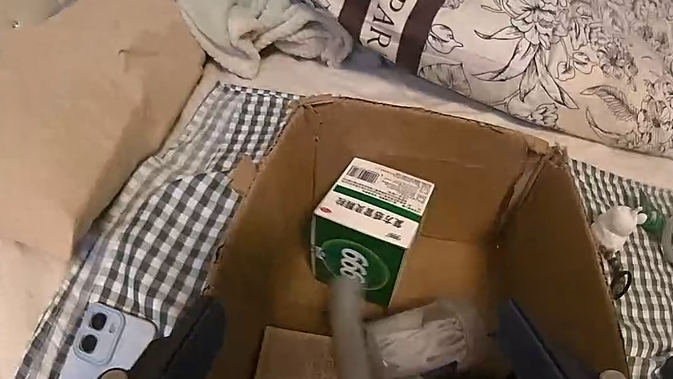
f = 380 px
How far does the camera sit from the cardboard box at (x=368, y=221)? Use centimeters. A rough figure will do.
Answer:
The cardboard box at (x=368, y=221) sits about 28 cm away.
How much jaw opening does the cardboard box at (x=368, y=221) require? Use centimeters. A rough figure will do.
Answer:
Just about 8 cm.
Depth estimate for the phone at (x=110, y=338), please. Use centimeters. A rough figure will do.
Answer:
About 26 cm.
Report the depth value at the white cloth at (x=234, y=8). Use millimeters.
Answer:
It's roughly 533 mm from the lens.
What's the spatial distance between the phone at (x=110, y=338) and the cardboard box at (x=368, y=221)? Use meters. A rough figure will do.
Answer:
Approximately 0.25 m.
